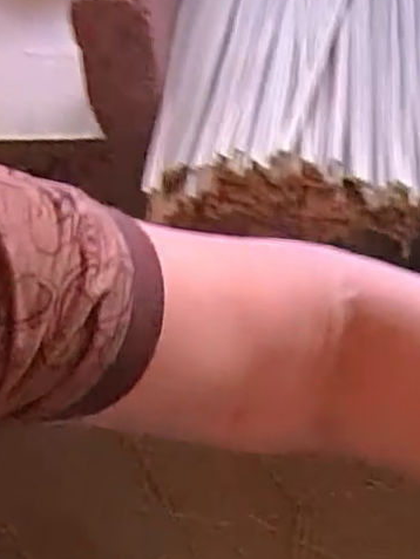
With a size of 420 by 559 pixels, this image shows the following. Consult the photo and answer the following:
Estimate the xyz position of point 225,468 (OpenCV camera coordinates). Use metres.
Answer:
(0.016, 0.187, 0.816)

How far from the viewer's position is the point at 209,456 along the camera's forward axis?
81.8 centimetres

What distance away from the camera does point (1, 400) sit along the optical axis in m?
0.260

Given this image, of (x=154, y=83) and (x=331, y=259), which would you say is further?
(x=154, y=83)

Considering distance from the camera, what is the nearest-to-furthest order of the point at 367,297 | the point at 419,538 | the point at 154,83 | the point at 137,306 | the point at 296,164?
the point at 137,306 < the point at 367,297 < the point at 296,164 < the point at 154,83 < the point at 419,538

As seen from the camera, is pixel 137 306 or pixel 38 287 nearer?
pixel 38 287

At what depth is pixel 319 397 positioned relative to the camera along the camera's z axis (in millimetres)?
337

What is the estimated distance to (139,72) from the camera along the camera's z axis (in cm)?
49.4

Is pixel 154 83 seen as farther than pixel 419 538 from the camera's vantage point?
No

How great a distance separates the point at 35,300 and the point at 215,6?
1.540ft

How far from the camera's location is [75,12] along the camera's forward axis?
1.586 ft

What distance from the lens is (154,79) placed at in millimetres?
495

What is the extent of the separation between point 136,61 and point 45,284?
272 millimetres

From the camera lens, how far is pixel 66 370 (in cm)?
26.3

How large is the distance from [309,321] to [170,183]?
0.168 metres

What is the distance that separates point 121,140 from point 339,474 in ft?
1.417

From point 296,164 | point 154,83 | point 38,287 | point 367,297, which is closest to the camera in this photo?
point 38,287

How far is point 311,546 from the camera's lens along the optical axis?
2.627 feet

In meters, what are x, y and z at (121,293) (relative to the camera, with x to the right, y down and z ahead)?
(-0.029, 0.005, 0.272)

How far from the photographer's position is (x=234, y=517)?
810 millimetres

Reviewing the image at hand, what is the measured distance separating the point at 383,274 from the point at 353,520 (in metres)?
0.516

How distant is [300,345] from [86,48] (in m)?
0.264

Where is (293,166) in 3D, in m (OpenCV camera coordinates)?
(0.045, -0.061, 0.437)
